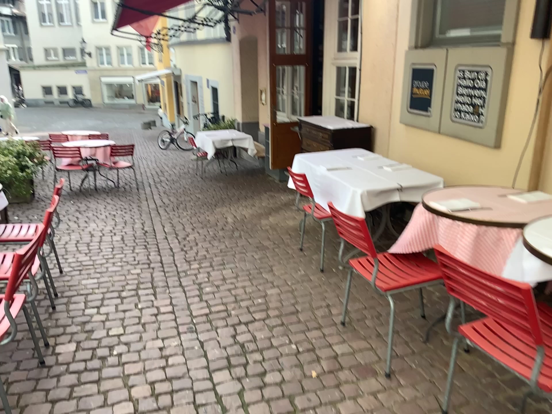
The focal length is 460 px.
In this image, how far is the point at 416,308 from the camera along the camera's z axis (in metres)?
2.85

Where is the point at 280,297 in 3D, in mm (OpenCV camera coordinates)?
(61, 611, 3111)

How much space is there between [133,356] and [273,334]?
30.3 inches

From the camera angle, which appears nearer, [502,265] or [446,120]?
[502,265]

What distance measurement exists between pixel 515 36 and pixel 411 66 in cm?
124

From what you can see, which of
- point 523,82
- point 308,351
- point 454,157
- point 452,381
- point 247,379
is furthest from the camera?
point 454,157

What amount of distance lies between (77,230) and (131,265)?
1.36 m

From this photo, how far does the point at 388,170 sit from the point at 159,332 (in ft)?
7.35

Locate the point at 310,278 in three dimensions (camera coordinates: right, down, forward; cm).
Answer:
(29, 53, 342)

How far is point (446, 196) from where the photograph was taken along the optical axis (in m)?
2.44

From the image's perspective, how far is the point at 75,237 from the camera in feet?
15.1

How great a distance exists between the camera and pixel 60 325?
274 cm

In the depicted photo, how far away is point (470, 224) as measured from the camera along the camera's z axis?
2.10 meters

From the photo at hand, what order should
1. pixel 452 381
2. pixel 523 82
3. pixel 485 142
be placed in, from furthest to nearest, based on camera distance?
pixel 485 142
pixel 523 82
pixel 452 381

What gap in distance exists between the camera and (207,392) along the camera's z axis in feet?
6.97

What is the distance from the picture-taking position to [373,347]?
7.96 ft

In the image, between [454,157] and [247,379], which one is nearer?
[247,379]

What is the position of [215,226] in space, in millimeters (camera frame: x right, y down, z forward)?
(-598, 206, 4938)

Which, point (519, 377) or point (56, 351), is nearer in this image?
point (519, 377)

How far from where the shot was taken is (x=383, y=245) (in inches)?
157

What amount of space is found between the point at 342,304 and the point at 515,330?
4.69ft

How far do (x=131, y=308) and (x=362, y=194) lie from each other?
1.76 meters

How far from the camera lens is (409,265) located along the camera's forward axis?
2.42 m
